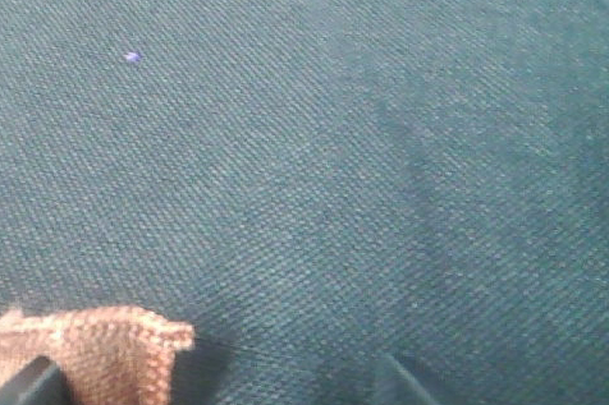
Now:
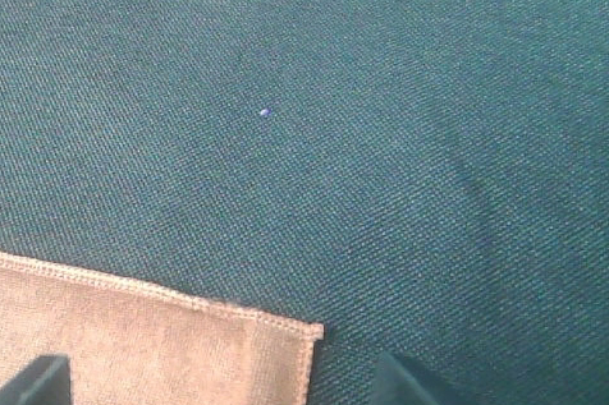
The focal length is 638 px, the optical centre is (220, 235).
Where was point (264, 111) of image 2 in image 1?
[133, 56]
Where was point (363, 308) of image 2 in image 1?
[264, 292]
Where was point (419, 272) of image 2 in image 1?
[336, 241]
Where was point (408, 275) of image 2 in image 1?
[323, 245]
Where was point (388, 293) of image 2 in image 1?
[296, 270]
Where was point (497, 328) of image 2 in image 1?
[445, 308]
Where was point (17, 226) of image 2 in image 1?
out of view
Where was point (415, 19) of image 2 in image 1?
out of view
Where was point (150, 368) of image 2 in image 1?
out of view
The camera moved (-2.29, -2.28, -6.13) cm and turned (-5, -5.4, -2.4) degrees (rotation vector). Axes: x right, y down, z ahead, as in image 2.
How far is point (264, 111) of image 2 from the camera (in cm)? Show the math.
Same point in image 1: (133, 56)
Lens distortion: small
Corrected for the turn = (133, 56) rotated by (5, 5.4, 2.4) degrees = (201, -6)
Disparity in y = -6 - 111 = -117 px
Pixels from centre = -6 - 235 = -241 px
Depth = (focal length * move down - pixels from centre * move ahead) / disparity = (638 * (-2.28) - (-241) * (-6.13)) / (-117) = (-1454.64 - 1477.33) / (-117) = -2931.97 / (-117) = 25.1 cm
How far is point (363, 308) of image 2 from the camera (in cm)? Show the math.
Same point in image 1: (264, 292)
Lens distortion: small
Corrected for the turn = (264, 292) rotated by (5, 5.4, 2.4) degrees = (323, 240)
Disparity in y = 240 - 308 = -68 px
Pixels from centre = 240 - 235 = 5 px
Depth = (focal length * move down - pixels from centre * move ahead) / disparity = (638 * (-2.28) - 5 * (-6.13)) / (-68) = (-1454.64 - (-30.65)) / (-68) = -1423.99 / (-68) = 20.9 cm
